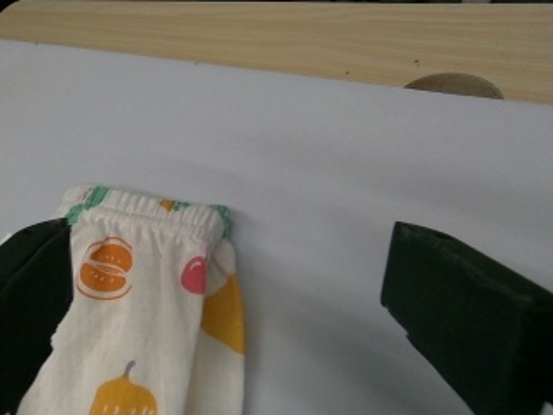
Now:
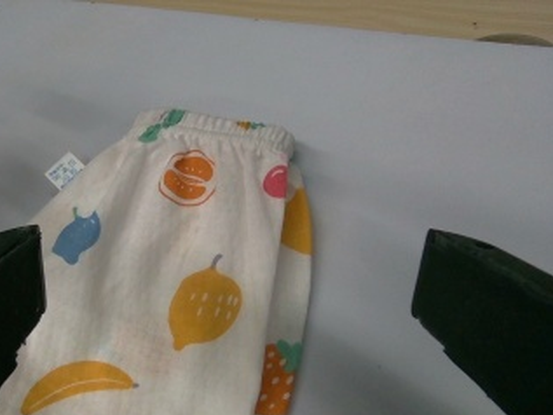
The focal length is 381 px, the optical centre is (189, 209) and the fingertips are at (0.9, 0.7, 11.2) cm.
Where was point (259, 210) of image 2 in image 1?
[175, 309]
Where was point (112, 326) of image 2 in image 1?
out of view
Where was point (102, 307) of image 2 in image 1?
[27, 413]
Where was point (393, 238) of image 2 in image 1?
[333, 322]
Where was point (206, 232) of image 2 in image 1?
[124, 332]
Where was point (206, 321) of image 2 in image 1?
out of view
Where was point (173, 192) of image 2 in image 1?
[90, 287]
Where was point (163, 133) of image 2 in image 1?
[84, 215]
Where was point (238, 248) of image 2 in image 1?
[152, 353]
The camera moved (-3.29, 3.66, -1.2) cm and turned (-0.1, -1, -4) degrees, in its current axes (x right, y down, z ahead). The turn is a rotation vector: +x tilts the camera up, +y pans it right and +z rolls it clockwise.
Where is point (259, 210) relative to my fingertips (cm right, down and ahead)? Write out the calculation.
Same point in image 1: (175, 309)
Lens distortion: small
Without the rotation = (175, 309) rotated by (0.1, 1, 4) degrees = (175, 307)
Disparity in y = 307 - 210 = 97 px
Pixels from centre = 307 - 209 = 98 px
Depth = (focal length * move down - pixels from centre * move ahead) / disparity = (381 * 3.66 - 98 * (-1.2)) / 97 = (1394.46 - (-117.6)) / 97 = 1512.06 / 97 = 15.6 cm
Right of the camera = (x - centre x) * depth / focal length = (259 - 189) * 15.6 / 381 = 2.9 cm
Down from the camera = (y - centre y) * depth / focal length = (210 - 209) * 15.6 / 381 = 0.0 cm
Offset = (right, down, depth) - fingertips = (2.9, 0.0, 15.6) - (0.9, 0.7, 11.2) = (2.0, -0.7, 4.4) cm
Would the fingertips close on that exact spot? no
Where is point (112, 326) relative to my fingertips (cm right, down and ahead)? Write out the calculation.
Same point in image 1: out of view, so can't triangulate
Depth ≈ 16.4 cm
Right of the camera = (x - centre x) * depth / focal length = (112 - 189) * 16.4 / 381 = -3.3 cm
Down from the camera = (y - centre y) * depth / focal length = (326 - 209) * 16.4 / 381 = 5.0 cm
Offset = (right, down, depth) - fingertips = (-3.3, 5.0, 16.4) - (0.9, 0.7, 11.2) = (-4.2, 4.3, 5.2) cm
Would the fingertips close on that exact spot? no
